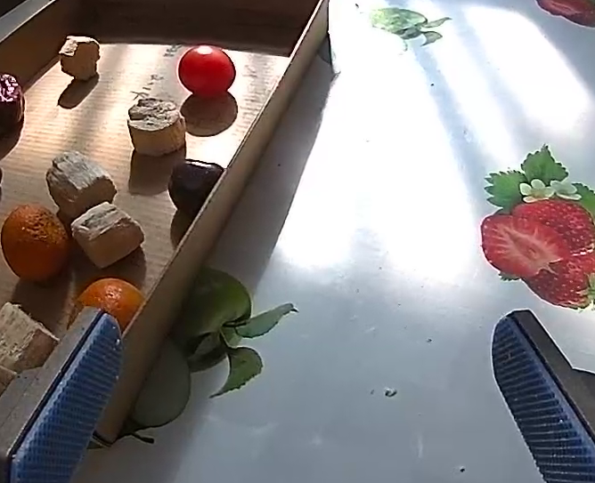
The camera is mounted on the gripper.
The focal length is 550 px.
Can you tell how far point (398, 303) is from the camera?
207 millimeters

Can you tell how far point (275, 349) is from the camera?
198 millimeters

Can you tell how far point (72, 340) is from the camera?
97 millimeters

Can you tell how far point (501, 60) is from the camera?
312 millimeters

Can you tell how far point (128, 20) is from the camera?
381 millimeters

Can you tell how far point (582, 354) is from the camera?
182 millimeters

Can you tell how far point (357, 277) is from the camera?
216 millimeters

